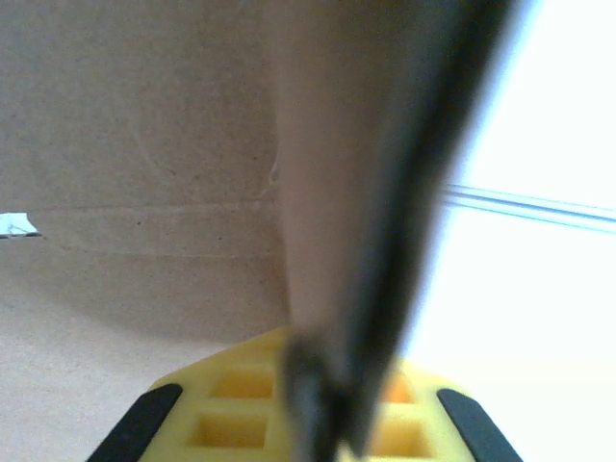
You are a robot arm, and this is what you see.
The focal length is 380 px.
Say the depth of the point at column 218, row 368. Give it in inches.
Answer: 3 inches.
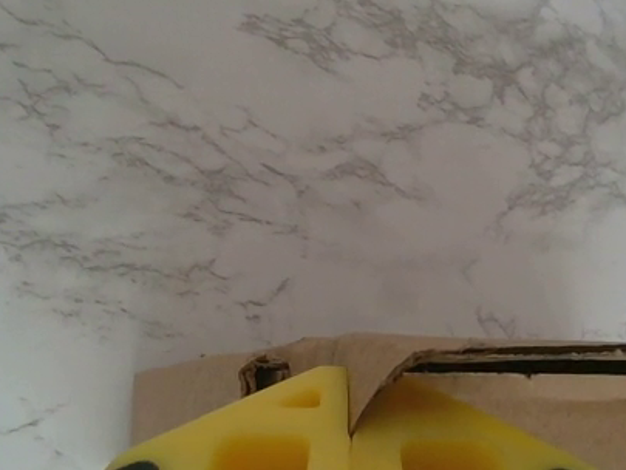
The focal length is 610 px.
Say the depth of the point at column 192, row 438. Give it in inches.
Answer: 3 inches.
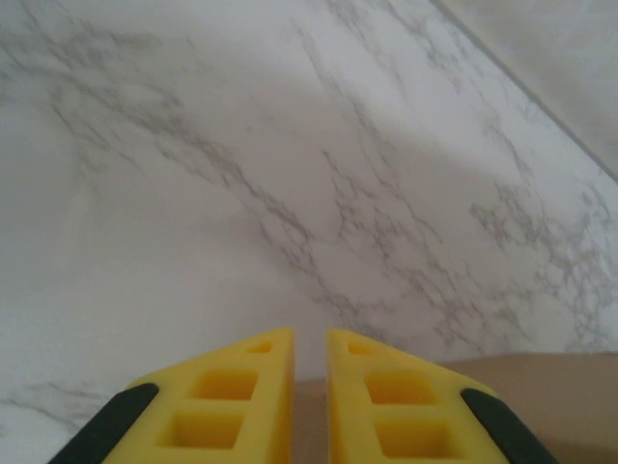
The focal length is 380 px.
Say the depth of the point at column 210, row 296. Give it in inches.
Answer: 7 inches.
